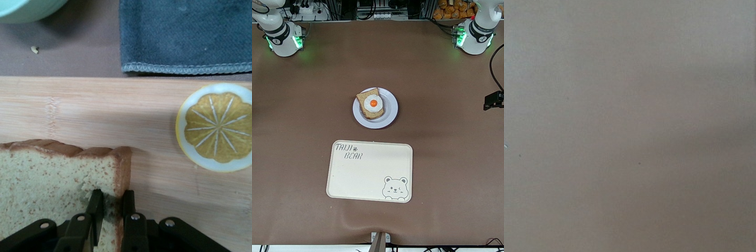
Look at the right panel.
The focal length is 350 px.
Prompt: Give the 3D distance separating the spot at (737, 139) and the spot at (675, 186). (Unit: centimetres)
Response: 12

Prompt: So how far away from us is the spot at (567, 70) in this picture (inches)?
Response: 19

